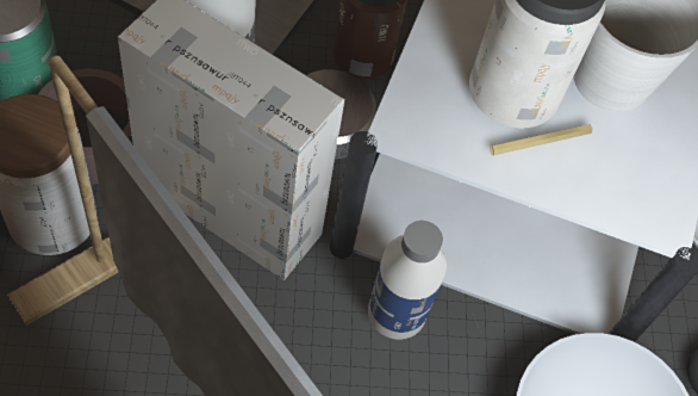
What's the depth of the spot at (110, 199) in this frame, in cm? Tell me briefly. I'd say 68.5 cm.
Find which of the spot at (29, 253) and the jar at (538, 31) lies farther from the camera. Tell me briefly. I think the spot at (29, 253).
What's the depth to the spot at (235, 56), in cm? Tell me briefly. The camera is 76.0 cm from the spot at (235, 56).
